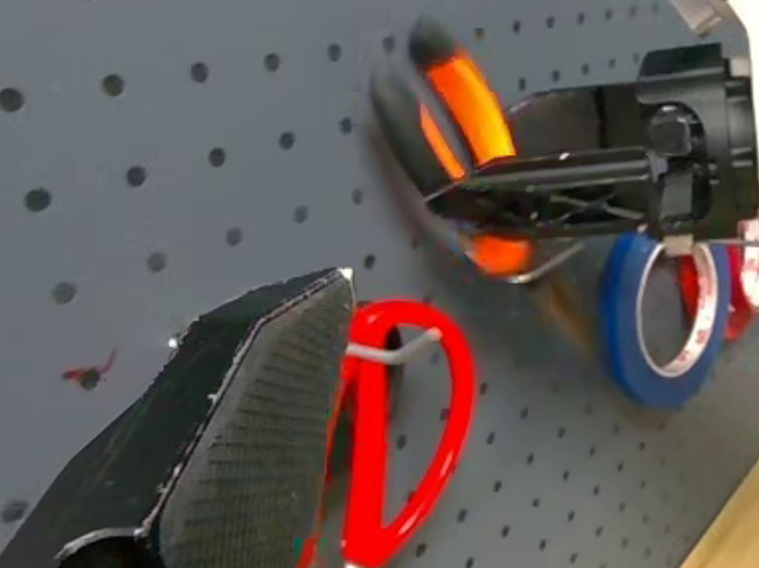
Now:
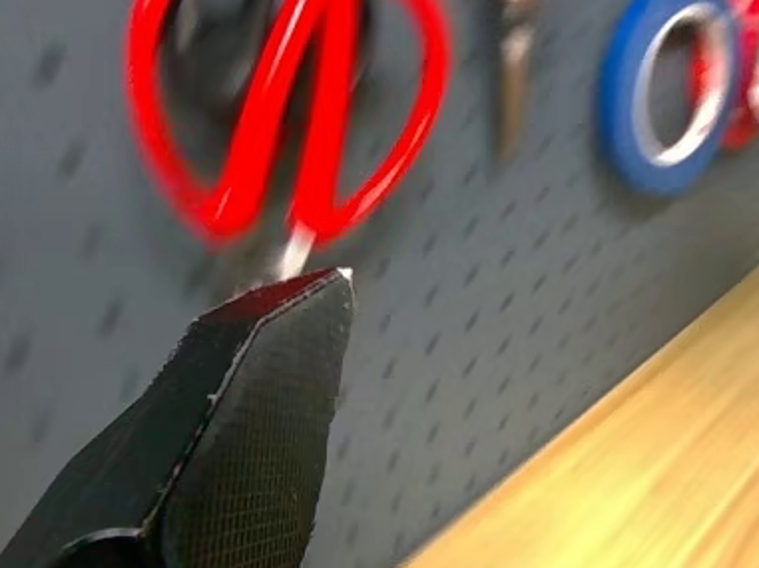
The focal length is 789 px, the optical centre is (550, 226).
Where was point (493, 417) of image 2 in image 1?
out of view
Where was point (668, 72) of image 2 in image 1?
[659, 289]
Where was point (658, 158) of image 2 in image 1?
[665, 368]
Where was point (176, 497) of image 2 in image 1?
on the gripper
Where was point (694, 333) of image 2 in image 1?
[727, 520]
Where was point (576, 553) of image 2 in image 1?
out of view
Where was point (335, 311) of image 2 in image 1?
on the gripper
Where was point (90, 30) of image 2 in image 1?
hidden
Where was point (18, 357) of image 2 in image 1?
out of view
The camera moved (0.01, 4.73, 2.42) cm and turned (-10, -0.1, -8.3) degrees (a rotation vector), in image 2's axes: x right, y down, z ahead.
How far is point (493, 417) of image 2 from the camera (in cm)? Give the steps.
Match in image 1: out of view, so can't triangulate
Depth ≈ 39.2 cm
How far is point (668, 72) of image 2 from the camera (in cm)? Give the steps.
Match in image 1: (659, 289)
Lens distortion: small
Without the rotation = (659, 289) rotated by (10, 0.1, 8.3) degrees = (660, 167)
Parallax in y = 167 - 72 = 95 px
Pixels from centre = 167 - 226 = -59 px
Depth = (focal length · move down - pixels from centre · move ahead) / parallax = (789 · 4.73 - (-59) · 2.42) / 95 = (3731.97 - (-142.78)) / 95 = 3874.75 / 95 = 40.8 cm
